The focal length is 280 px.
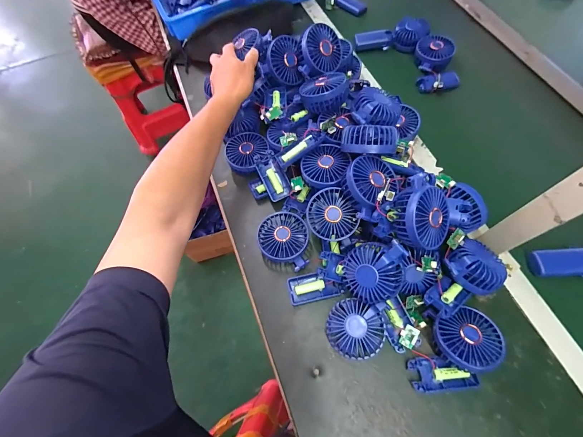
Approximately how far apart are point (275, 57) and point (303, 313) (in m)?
0.470

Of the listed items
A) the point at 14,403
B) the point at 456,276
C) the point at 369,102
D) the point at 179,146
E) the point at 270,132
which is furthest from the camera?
the point at 270,132

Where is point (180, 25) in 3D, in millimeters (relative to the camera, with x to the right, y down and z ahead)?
(-286, -500, 729)

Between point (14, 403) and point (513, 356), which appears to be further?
point (513, 356)

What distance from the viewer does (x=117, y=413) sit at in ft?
0.621

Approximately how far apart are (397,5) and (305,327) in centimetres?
91.2

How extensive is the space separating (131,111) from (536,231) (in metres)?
1.451

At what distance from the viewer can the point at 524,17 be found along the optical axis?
0.847 meters

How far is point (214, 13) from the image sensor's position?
27.93 inches

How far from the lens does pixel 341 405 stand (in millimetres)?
403

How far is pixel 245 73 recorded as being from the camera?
1.601 feet

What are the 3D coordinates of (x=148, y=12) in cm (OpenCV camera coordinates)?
(-50.8, -73.6, 100.5)

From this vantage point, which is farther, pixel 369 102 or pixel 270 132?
pixel 270 132

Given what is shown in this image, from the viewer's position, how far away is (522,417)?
15.55 inches

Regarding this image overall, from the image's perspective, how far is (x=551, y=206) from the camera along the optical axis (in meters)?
0.344

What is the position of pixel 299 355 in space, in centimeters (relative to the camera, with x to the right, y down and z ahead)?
(1.3, 21.1, 43.4)

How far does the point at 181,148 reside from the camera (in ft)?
1.233

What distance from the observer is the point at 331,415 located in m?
0.399

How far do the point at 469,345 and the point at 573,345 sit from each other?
184 mm

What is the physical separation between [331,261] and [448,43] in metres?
0.606

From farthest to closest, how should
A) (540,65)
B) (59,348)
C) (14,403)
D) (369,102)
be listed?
1. (540,65)
2. (369,102)
3. (59,348)
4. (14,403)

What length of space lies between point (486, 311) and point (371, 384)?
22.0 cm

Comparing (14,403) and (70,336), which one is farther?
(70,336)
